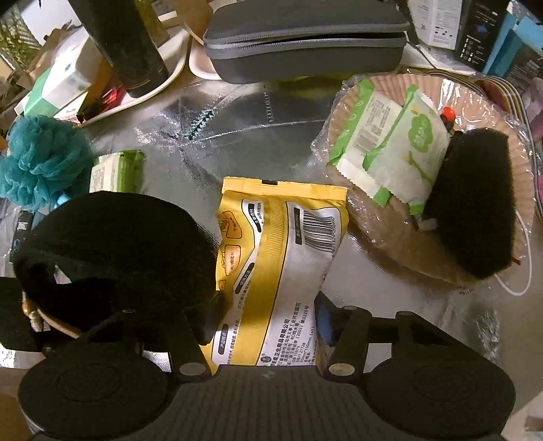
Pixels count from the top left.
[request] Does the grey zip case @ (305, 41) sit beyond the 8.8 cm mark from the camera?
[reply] yes
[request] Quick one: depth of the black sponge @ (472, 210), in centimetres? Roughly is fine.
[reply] Maybe 14 cm.
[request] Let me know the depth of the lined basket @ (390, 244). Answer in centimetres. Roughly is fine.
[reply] Around 18 cm.
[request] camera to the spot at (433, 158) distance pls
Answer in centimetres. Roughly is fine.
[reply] It's roughly 17 cm from the lens.
